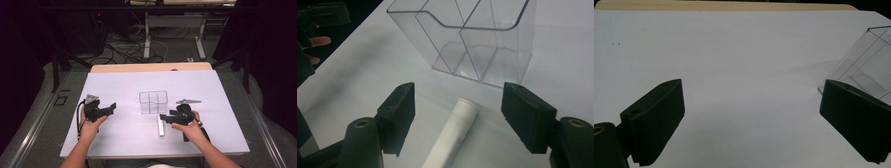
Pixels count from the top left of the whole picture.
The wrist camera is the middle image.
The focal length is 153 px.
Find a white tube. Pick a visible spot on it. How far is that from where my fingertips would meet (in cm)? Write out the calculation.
Where the fingertips would meet: at (457, 92), depth ≈ 11.2 cm
White tube: at (450, 140), depth ≈ 14.8 cm
Forward = object depth − fingertip depth = 14.8 − 11.2 = 3.6 cm
Right of the fingertips ≈ -0.3 cm
Down from the fingertips ≈ 4.9 cm
Distance = √(forward² + right² + down²) = √(3.6² + (-0.3)² + 4.9²) = 6.1 cm
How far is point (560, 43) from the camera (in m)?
0.171
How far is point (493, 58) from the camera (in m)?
0.133
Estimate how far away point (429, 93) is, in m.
0.211
